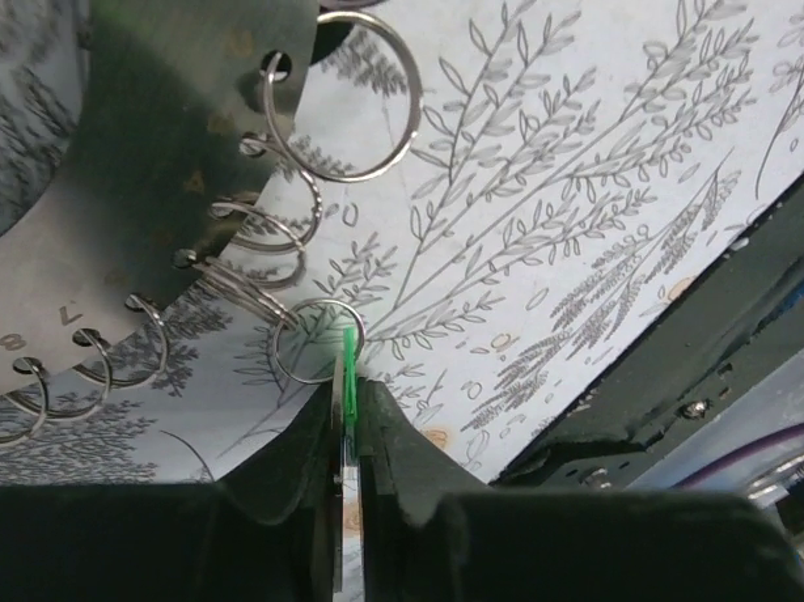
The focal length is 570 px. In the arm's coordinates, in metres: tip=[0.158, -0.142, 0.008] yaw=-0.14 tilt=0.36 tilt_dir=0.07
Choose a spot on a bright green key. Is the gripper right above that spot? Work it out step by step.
Bright green key: pixel (348, 356)
Going straight down, the gripper lands at: (353, 390)
Offset right in the picture ≈ -0.003 m
Offset up in the picture ≈ 0.019 m
Picture right, in the arm's axes = (cos(yaw), sin(yaw)) = (cos(-0.14), sin(-0.14)) = (0.990, -0.140)
Picture up, in the arm's axes = (-sin(yaw), cos(yaw)) = (0.140, 0.990)
Move = offset right * picture right + offset up * picture up = -0.003 * (0.990, -0.140) + 0.019 * (0.140, 0.990) = (0.000, 0.019) m
Target = tip + move = (0.158, -0.142) + (0.000, 0.019) = (0.158, -0.123) m
Length of the move = sqrt(0.000^2 + 0.019^2) = 0.019 m
Lined up (within 0.02 m)? 0.019 < 0.02, so yes
